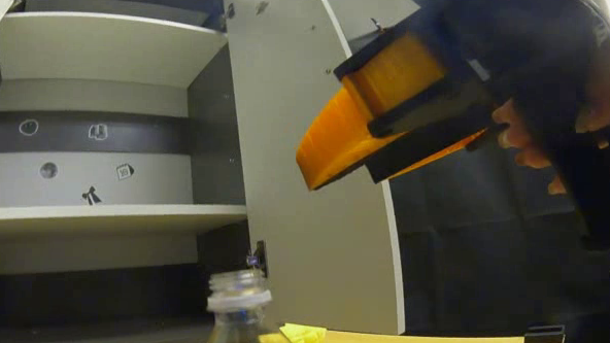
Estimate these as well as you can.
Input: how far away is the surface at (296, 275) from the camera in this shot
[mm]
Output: 415 millimeters
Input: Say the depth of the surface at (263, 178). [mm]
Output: 496 millimeters
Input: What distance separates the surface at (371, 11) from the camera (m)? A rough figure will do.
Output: 1.37 meters
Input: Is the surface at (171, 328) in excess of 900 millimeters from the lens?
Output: no
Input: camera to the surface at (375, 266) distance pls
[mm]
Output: 332 millimeters
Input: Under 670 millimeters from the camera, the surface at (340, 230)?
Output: yes
